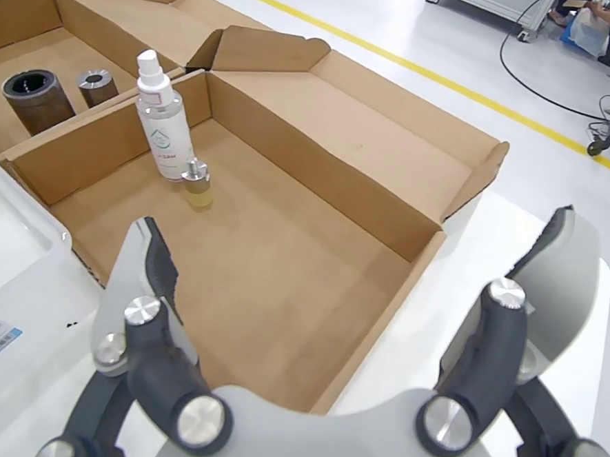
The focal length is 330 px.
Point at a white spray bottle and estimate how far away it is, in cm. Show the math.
Position in the image: (161, 120)
Opposite edges: (141, 123), (184, 108)
Size in the image = sqrt((184 - 141)^2 + (123 - 108)^2) = 46 px
Actual size ≈ 4.0 cm
Distance from the camera = focal length * actual size / size in the image = 330 * 4.0 / 46 = 28.7 cm
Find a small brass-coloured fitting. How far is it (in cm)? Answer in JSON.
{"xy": [198, 185], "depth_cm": 32.7}
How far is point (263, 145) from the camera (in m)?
0.40
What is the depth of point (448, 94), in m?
1.75
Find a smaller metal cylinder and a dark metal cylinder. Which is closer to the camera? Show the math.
Smaller metal cylinder: pixel (97, 87), depth ≈ 36.9 cm
Dark metal cylinder: pixel (38, 102), depth ≈ 32.4 cm
Comparison: 32.4 < 36.9
Answer: dark metal cylinder
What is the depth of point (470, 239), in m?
0.39
